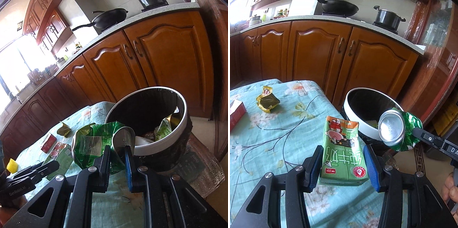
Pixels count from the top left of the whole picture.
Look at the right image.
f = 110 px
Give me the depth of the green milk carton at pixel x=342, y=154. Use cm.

Depth: 11.0 cm.

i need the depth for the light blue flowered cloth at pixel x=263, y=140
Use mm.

Somewhere near 171 mm.

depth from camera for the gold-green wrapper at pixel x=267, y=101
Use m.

That's 0.212 m.

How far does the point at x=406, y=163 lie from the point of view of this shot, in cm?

The depth is 79.0 cm.

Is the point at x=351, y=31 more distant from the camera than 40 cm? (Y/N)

Y

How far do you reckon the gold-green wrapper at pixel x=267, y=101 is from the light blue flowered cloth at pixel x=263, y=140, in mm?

They're about 93 mm apart.

